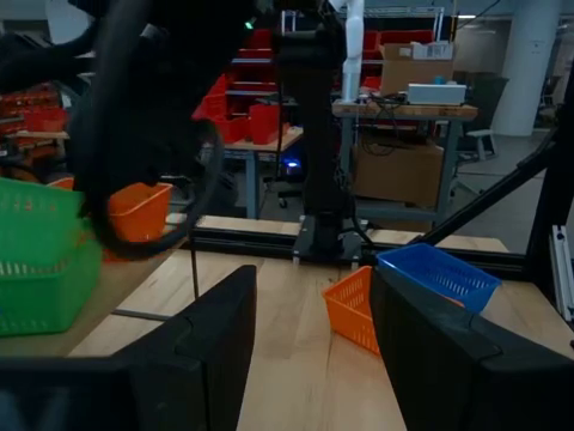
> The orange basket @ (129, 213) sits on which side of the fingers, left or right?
left
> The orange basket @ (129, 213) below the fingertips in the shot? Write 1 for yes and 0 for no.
0
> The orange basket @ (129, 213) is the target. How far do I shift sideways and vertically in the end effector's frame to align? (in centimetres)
left by 17.1 / down by 7.5
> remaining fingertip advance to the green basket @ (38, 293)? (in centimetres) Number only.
14.4
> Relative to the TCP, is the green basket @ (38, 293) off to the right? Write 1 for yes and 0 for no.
0
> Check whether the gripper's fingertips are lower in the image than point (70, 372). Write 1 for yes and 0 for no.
0
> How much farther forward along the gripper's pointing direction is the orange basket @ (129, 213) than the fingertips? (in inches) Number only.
11.0
